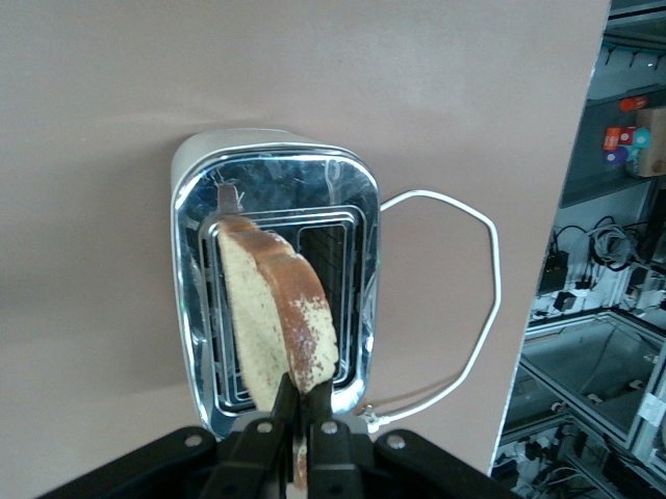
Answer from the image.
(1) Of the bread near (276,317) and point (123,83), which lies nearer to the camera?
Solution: The nearer one is the bread near (276,317).
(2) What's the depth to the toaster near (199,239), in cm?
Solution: I'd say 26.5 cm.
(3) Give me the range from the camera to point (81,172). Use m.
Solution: Roughly 0.380 m from the viewpoint.
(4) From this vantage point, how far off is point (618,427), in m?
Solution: Somewhere near 1.259 m.
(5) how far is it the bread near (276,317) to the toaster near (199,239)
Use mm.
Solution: Looks like 138 mm.
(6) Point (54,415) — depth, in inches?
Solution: It's about 17.7 in away.
